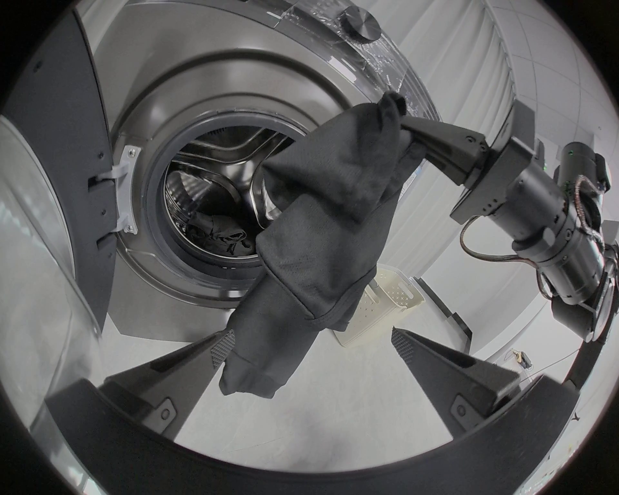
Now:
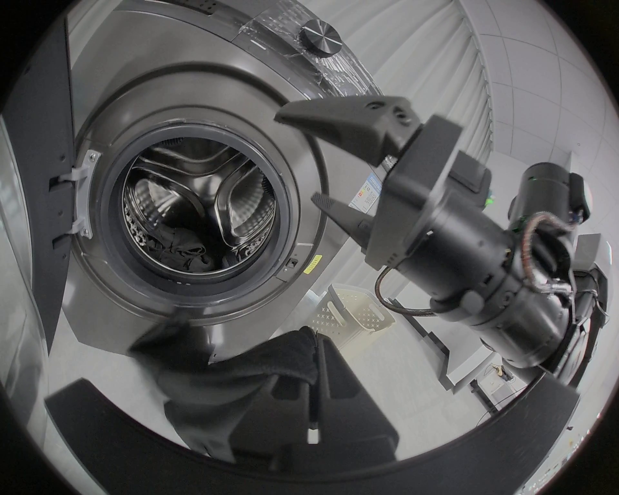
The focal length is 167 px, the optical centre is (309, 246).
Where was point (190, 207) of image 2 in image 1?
[224, 194]
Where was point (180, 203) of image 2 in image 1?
[214, 190]
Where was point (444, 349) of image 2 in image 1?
[466, 330]
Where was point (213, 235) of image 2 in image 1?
[248, 220]
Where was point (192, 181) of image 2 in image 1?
[225, 169]
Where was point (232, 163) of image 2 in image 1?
[264, 148]
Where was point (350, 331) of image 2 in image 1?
[383, 308]
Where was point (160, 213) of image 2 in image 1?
[194, 202]
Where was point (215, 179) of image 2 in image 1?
[249, 165]
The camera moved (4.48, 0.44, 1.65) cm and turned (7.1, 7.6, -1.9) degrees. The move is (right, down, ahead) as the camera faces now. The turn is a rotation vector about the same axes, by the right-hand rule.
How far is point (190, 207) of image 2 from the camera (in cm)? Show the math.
Same point in image 1: (224, 194)
Lens distortion: too large to triangulate
Estimated depth: about 44.3 cm
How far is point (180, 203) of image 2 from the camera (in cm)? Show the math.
Same point in image 1: (214, 190)
Lens distortion: too large to triangulate
Estimated depth: about 42.7 cm
